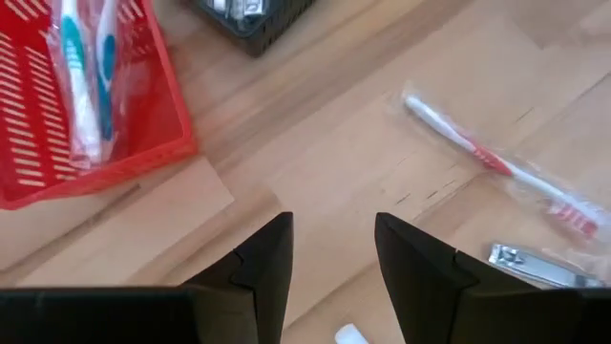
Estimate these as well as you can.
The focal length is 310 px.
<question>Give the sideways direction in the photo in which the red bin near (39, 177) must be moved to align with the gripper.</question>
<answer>right</answer>
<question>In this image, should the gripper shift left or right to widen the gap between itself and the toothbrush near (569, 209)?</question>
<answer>left</answer>
